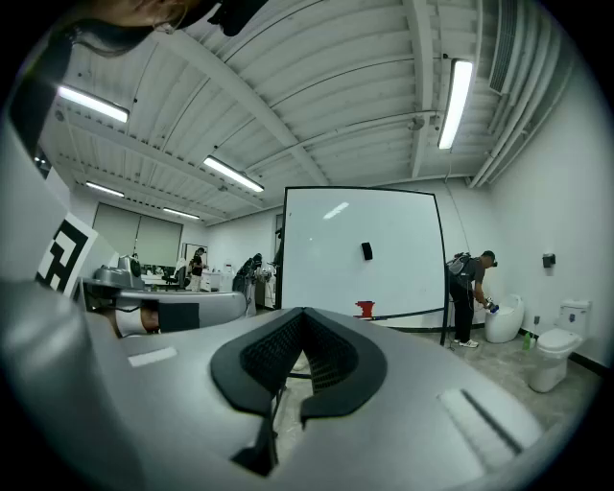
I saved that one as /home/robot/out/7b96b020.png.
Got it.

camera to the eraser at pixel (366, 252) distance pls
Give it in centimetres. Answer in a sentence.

The camera is separated from the eraser at pixel (366, 252) by 82.2 cm.

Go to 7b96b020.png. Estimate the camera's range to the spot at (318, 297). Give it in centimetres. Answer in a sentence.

In camera coordinates, the spot at (318, 297) has a depth of 81.8 cm.

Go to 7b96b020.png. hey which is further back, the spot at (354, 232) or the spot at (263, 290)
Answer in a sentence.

Between the spot at (354, 232) and the spot at (263, 290), the one lying at greater depth is the spot at (263, 290).

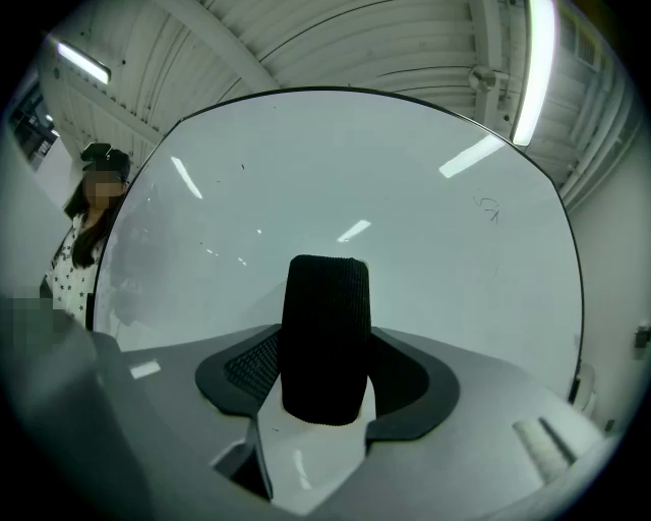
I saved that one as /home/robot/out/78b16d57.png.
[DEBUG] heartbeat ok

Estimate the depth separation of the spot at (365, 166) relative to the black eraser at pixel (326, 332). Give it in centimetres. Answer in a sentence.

In this image, the spot at (365, 166) is behind the black eraser at pixel (326, 332) by roughly 6.3 cm.

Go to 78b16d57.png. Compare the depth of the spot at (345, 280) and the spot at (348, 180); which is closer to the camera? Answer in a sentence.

Between the spot at (348, 180) and the spot at (345, 280), the nearer to the camera turns out to be the spot at (345, 280).

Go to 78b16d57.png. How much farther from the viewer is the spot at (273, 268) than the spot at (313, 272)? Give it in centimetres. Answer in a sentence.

The front-to-back separation from the spot at (313, 272) back to the spot at (273, 268) is 3.3 cm.

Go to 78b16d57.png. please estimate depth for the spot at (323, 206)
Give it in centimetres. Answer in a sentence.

The z-distance from the camera to the spot at (323, 206) is 13.7 cm.

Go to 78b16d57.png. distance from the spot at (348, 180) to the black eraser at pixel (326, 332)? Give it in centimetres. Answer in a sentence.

The direct distance between the spot at (348, 180) and the black eraser at pixel (326, 332) works out to 13.7 cm.

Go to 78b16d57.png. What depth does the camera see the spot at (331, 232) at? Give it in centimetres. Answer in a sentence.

Seen from the camera, the spot at (331, 232) lies at a depth of 13.0 cm.

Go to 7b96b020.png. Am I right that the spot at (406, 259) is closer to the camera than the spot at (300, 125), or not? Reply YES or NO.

YES.

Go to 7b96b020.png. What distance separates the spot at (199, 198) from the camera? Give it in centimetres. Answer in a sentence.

The image puts the spot at (199, 198) at a depth of 341.4 cm.

